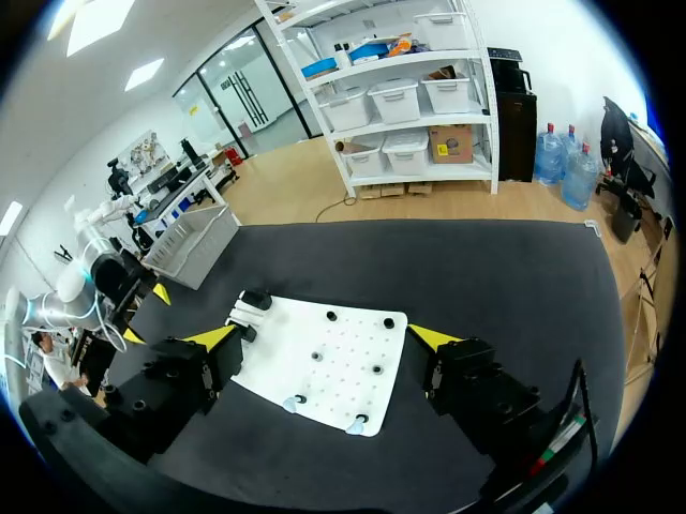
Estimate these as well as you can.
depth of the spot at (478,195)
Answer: Approx. 1.343 m.
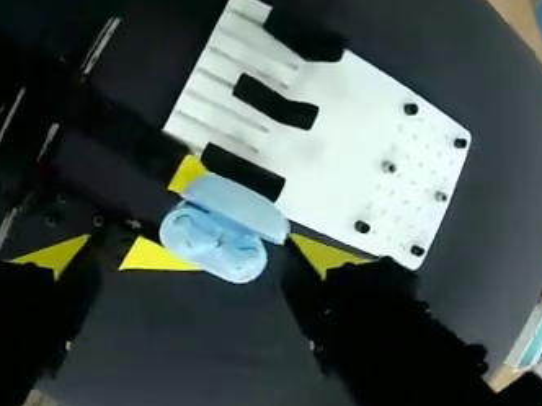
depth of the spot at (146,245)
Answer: Approx. 0.150 m.
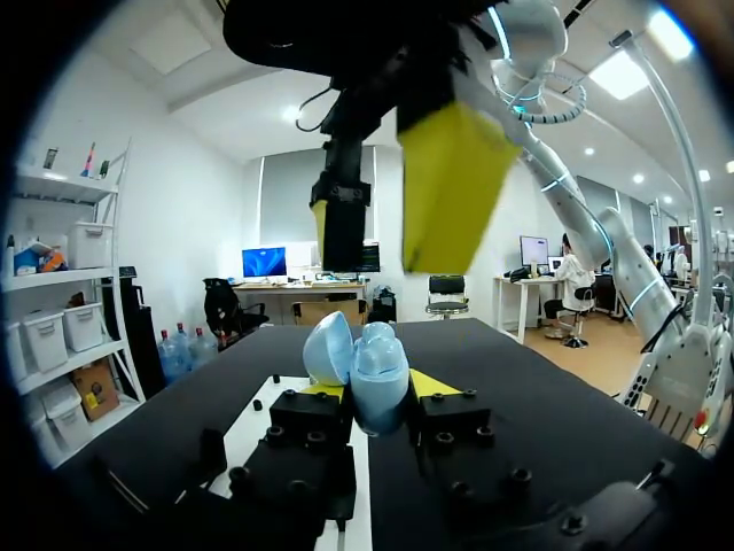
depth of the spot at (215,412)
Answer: Approx. 0.231 m.
